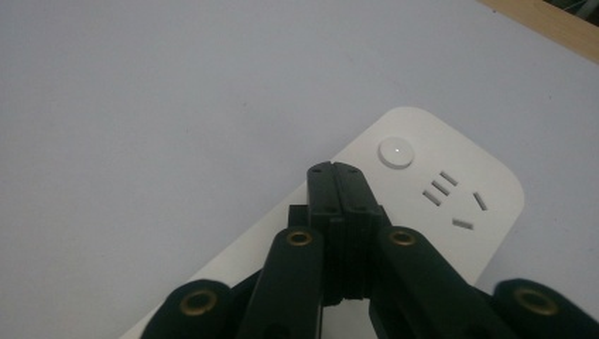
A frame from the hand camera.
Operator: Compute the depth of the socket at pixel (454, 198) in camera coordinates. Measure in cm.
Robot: 12.0
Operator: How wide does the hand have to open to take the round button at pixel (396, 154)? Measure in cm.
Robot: 1.5
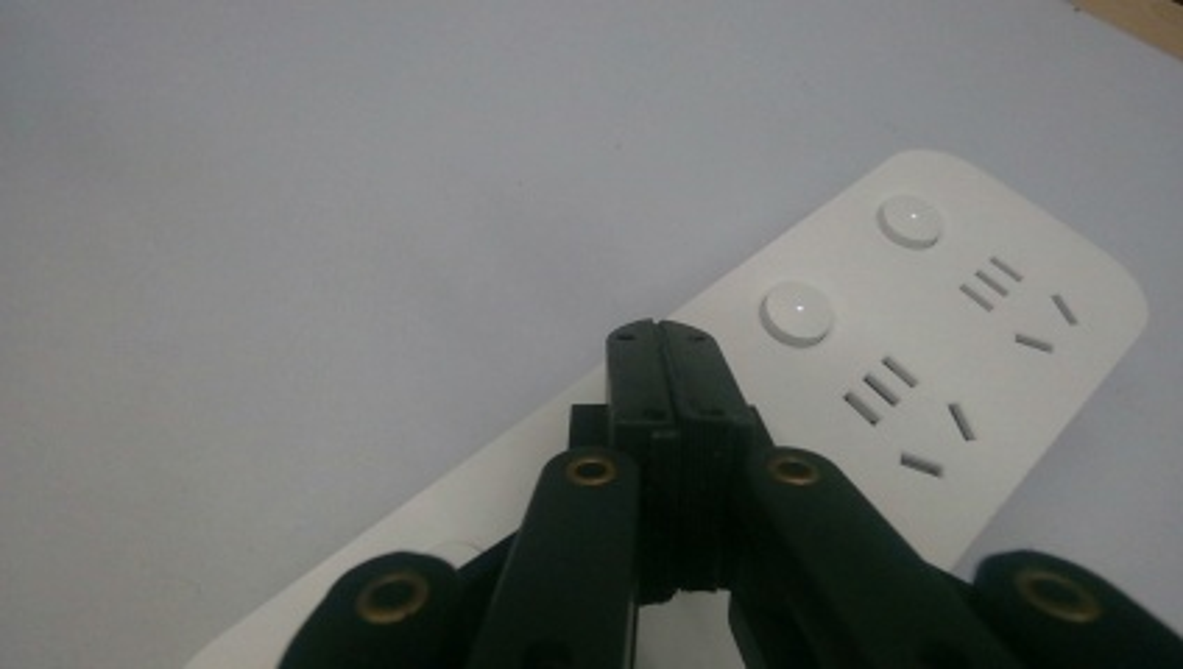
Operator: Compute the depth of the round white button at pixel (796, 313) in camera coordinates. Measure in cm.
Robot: 12.6
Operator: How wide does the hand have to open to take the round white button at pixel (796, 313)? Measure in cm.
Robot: 1.5
